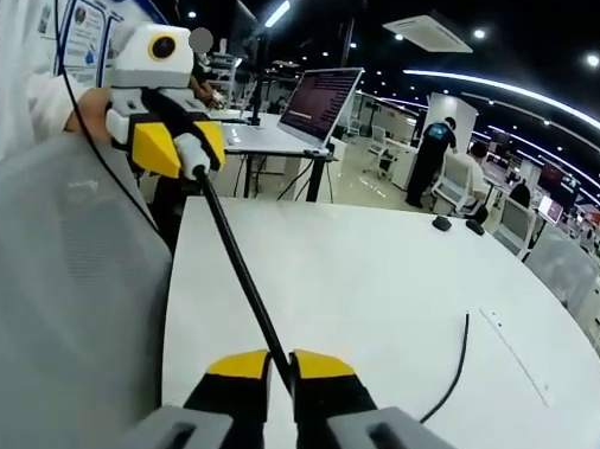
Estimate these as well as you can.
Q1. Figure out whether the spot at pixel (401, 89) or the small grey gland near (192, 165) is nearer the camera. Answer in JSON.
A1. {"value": "small grey gland near (192, 165)"}

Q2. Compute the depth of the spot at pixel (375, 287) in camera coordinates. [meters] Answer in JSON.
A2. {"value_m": 0.421}

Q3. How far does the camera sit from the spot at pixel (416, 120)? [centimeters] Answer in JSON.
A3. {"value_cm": 530.9}

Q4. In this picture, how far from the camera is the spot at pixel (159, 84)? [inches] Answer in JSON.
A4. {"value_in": 7.0}

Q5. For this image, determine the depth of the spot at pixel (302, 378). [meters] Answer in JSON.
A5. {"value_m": 0.082}

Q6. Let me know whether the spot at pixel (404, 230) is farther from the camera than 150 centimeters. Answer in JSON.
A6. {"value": false}

